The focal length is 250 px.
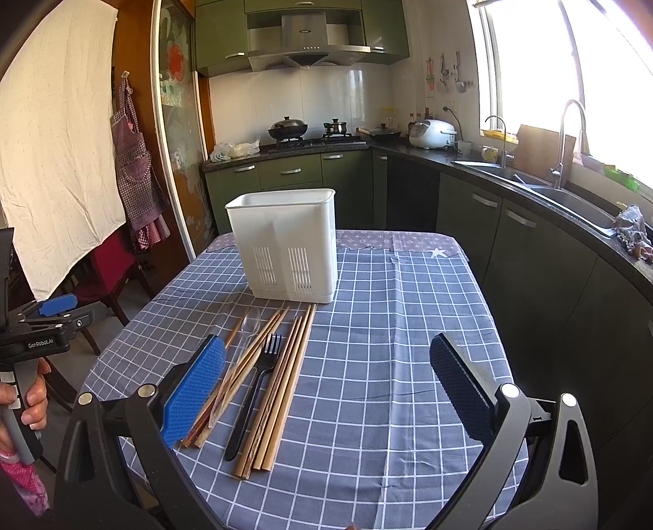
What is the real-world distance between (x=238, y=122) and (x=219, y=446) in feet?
7.843

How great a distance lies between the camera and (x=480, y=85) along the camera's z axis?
104.6 centimetres

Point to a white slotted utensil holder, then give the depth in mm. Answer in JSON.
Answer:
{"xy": [286, 245], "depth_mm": 328}

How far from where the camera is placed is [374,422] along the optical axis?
213 mm

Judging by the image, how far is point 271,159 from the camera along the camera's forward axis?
5.506 ft

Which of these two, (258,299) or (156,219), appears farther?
(156,219)

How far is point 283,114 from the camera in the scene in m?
1.960

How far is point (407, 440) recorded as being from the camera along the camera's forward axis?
7.52 inches

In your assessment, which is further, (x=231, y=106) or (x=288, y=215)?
(x=231, y=106)

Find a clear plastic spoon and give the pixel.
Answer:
(250, 324)

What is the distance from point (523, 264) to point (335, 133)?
1784 mm

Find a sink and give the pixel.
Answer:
(571, 196)

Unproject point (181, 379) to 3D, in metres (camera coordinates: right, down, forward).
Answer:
(-0.051, 0.039, 0.072)

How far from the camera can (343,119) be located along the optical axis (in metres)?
2.072

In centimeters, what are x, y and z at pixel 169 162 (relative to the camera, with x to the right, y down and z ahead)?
(-82.1, -56.4, 105.5)

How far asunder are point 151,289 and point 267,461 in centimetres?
173.3

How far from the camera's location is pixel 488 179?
0.723 meters

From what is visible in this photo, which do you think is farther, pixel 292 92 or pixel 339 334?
pixel 292 92

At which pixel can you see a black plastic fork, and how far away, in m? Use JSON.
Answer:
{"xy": [267, 361], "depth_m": 0.288}

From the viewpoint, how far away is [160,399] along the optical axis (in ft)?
0.200

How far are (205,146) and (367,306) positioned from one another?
78.76 inches
